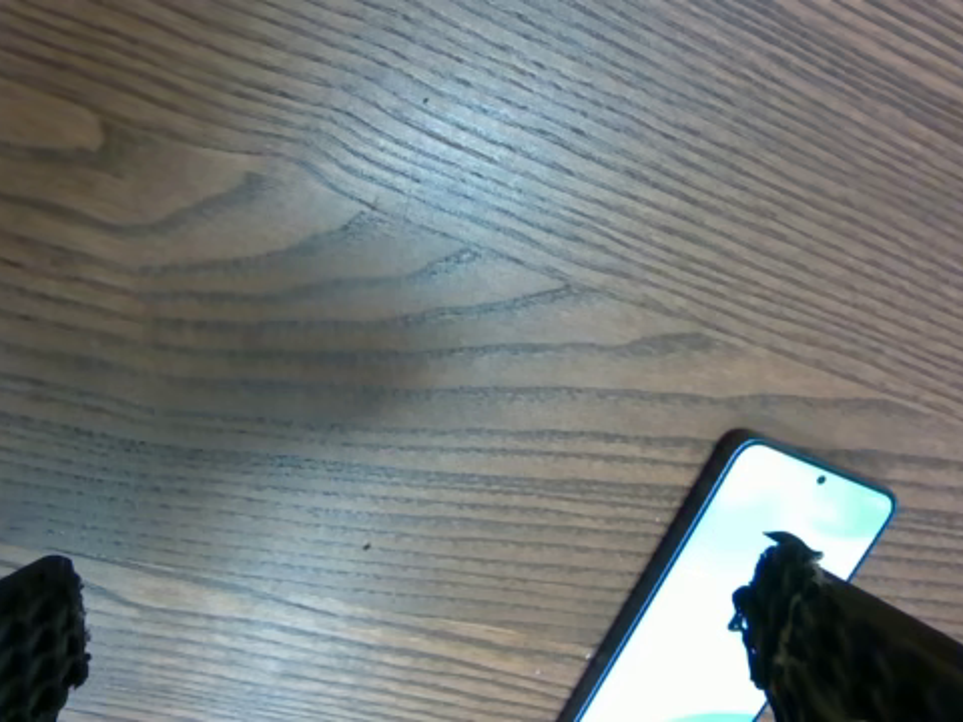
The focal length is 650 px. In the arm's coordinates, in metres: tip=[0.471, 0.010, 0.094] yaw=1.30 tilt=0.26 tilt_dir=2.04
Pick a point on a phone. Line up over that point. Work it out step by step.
Phone: pixel (669, 674)
Spot straight below the gripper: (329, 381)
Offset right in the image ≈ 0.123 m
Offset up in the image ≈ -0.118 m
Image right, in the arm's axes = (cos(yaw), sin(yaw)) = (cos(1.30), sin(1.30)) = (0.267, 0.964)
Image up, in the arm's axes = (-sin(yaw), cos(yaw)) = (-0.964, 0.267)
Move = offset right * image right + offset up * image up = 0.123 * (0.267, 0.964) + (-0.118) * (-0.964, 0.267) = (0.147, 0.087) m
Goal = tip + move = (0.471, 0.010) + (0.147, 0.087) = (0.618, 0.097) m
Length of the move = sqrt(0.147^2 + 0.087^2) = 0.171 m
Lined up to begin with (within 0.02 m)? 0.171 >= 0.02, so no
